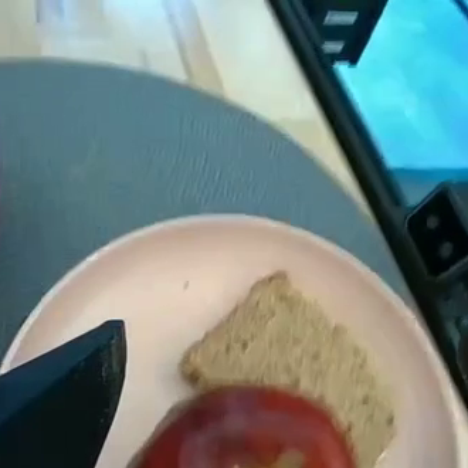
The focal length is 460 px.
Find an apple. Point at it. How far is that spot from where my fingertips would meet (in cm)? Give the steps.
Where the fingertips would meet: at (292, 340), depth ≈ 11.0 cm
Apple: at (243, 454), depth ≈ 12.3 cm
Ahead = object depth - fingertip depth = 12.3 - 11.0 = 1.3 cm
Right of the fingertips ≈ -1.2 cm
Down from the fingertips ≈ 3.3 cm
Total distance = √(ahead² + right² + down²) = √(1.3² + (-1.2)² + 3.3²) = 3.7 cm
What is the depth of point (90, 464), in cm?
8.7
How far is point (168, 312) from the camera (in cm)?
22.6
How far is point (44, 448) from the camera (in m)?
0.071
